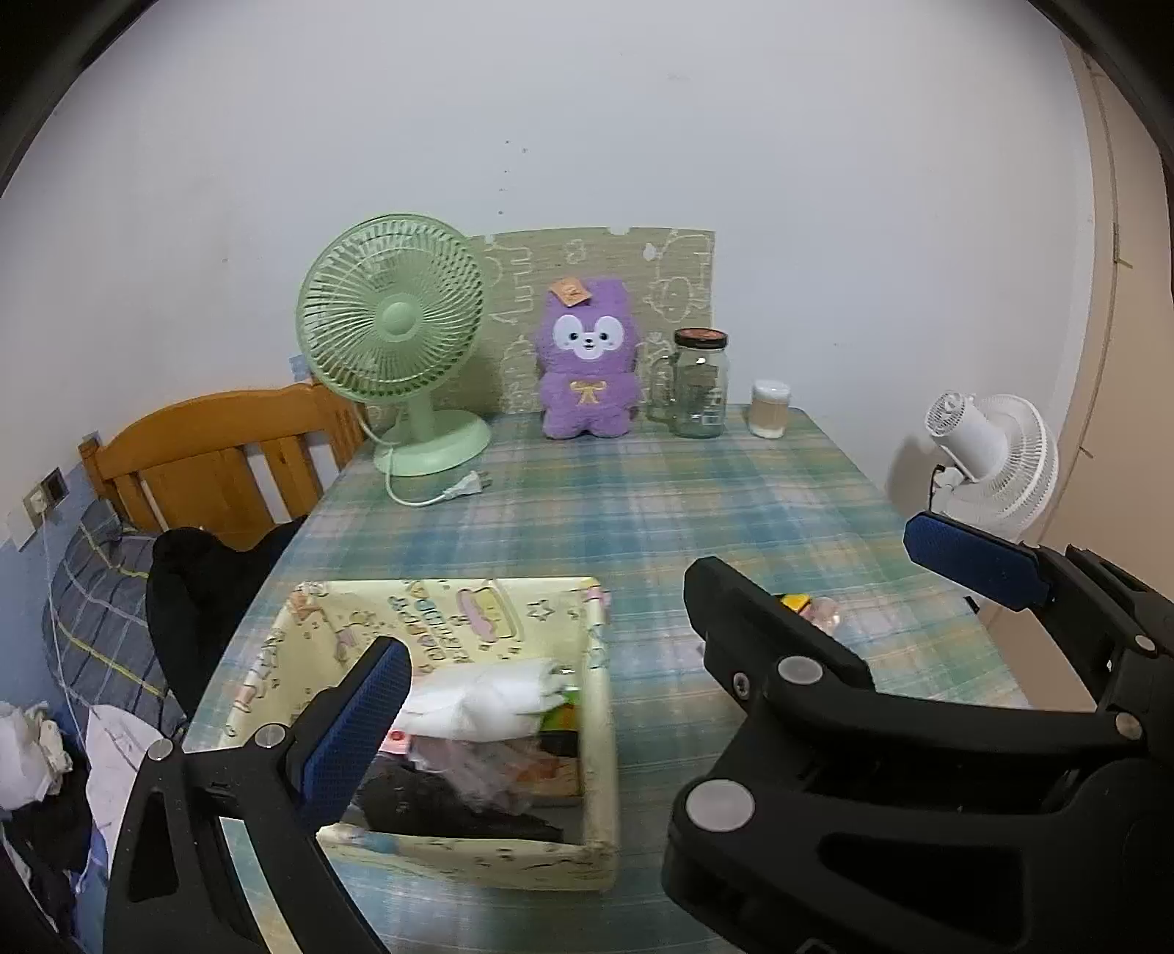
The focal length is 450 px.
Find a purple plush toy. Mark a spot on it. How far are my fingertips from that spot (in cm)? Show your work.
Where the fingertips would meet: pixel (590, 631), depth ≈ 13.1 cm
Purple plush toy: pixel (588, 389), depth ≈ 57.2 cm
Ahead = object depth − fingertip depth = 57.2 − 13.1 = 44.1 cm
Right of the fingertips ≈ -0.3 cm
Down from the fingertips ≈ -19.5 cm
Straight-line distance = √(ahead² + right² + down²) = √(44.1² + (-0.3)² + (-19.5)²) = 48.2 cm
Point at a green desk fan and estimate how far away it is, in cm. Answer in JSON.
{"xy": [393, 299], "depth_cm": 39.5}
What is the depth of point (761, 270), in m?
0.578
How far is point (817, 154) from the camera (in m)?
0.459
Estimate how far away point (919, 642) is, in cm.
29.8
